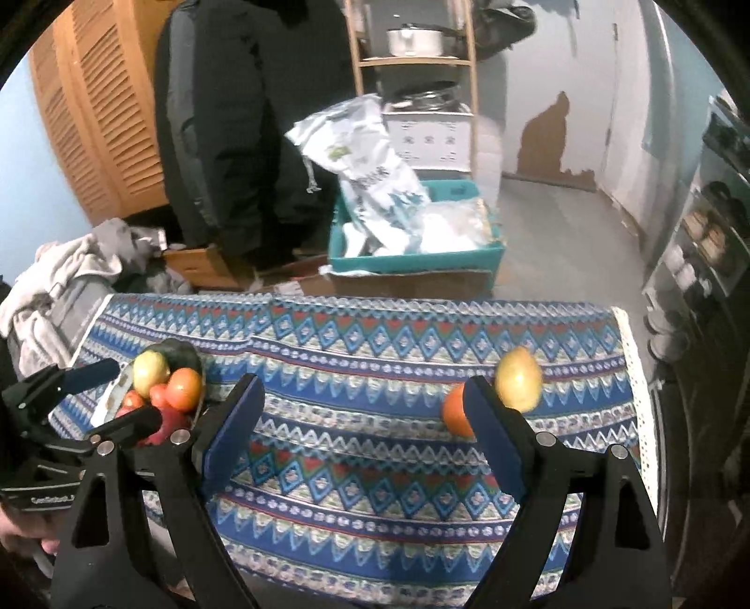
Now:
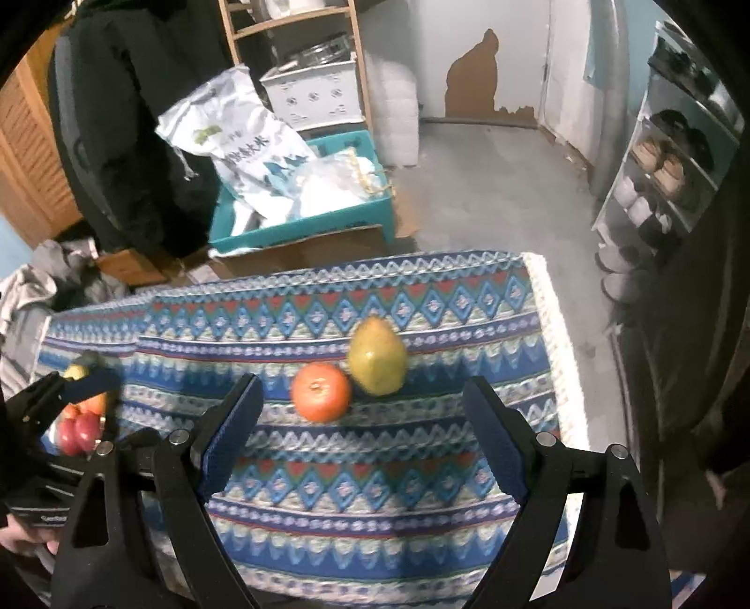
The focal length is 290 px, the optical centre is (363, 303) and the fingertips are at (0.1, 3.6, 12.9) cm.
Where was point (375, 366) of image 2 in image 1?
[522, 388]
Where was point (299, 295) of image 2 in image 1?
[442, 322]
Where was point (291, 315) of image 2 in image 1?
[434, 339]
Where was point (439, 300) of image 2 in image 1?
[555, 340]
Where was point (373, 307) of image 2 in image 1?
[505, 340]
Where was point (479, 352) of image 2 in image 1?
[584, 384]
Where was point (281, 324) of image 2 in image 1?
[423, 346]
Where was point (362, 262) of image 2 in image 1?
[496, 301]
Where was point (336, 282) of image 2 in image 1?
[476, 315]
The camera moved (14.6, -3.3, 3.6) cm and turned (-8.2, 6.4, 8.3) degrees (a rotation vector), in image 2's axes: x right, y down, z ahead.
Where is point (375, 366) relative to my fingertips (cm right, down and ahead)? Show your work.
In image 1: (522, 388)
Lens distortion: too large to triangulate
Estimated depth ≈ 27.2 cm
Right of the camera = (x − centre x) × depth / focal length = (375 − 363) × 27.2 / 290 = 1.1 cm
Down from the camera = (y − centre y) × depth / focal length = (366 − 303) × 27.2 / 290 = 5.9 cm
From the fingertips = (right, down, depth) − fingertips = (1.1, 5.9, 27.2) − (0.1, 3.6, 12.9) = (1.0, 2.3, 14.3) cm
Between the fingers? no
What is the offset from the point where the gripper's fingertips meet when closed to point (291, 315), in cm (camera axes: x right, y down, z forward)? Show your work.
In image 1: (434, 339)
Lens distortion: small
Corrected for the turn = (434, 339) rotated by (8.2, -6.4, -8.3) degrees = (402, 289)
Shift in x = 402 − 291 = 111 px
Pixels from centre = 402 − 363 = 39 px
Depth = (focal length × move right − pixels from centre × move ahead) / shift = (290 × 14.6 − 39 × 3.6) / 111 = (4234 − 140.4) / 111 = 4093.6 / 111 = 36.9 cm
Right of the camera ≈ -9.2 cm
Down from the camera ≈ 1.7 cm
From the fingertips = (right, down, depth) − fingertips = (-9.2, 1.7, 36.9) − (0.1, 3.6, 12.9) = (-9.3, -1.9, 24.0) cm
Between the fingers? no
